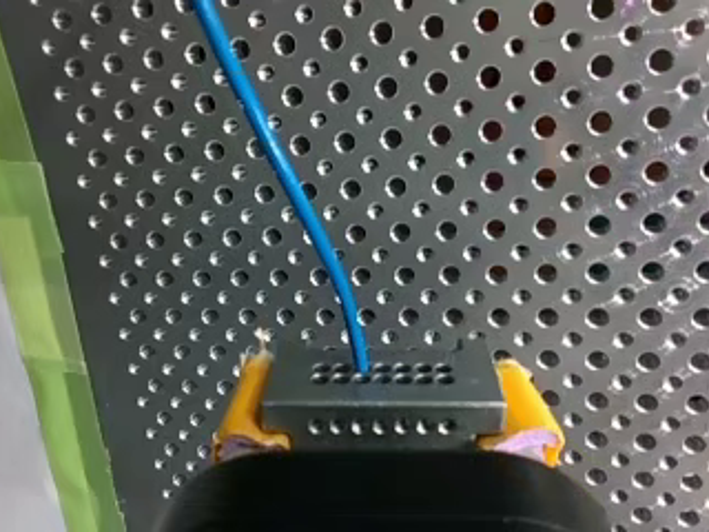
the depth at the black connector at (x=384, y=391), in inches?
about 4.4 in
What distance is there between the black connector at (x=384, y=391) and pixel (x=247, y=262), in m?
about 0.210 m
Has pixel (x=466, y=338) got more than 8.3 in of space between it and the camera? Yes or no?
yes
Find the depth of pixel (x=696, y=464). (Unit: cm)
about 28.8 cm
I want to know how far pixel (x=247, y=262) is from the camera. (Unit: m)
about 0.313 m
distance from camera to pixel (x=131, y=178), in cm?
about 31.3 cm
